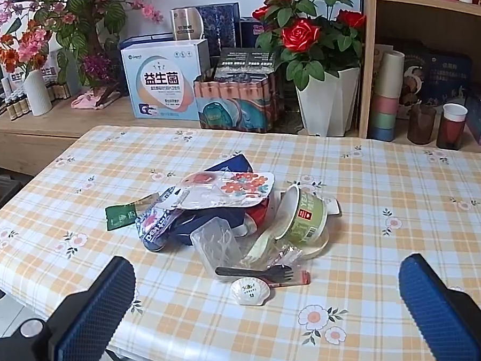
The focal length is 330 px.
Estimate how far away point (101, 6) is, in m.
1.004
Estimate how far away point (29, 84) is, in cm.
109.0
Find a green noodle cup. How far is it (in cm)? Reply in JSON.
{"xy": [301, 214], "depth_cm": 46.0}
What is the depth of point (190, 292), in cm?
43.8
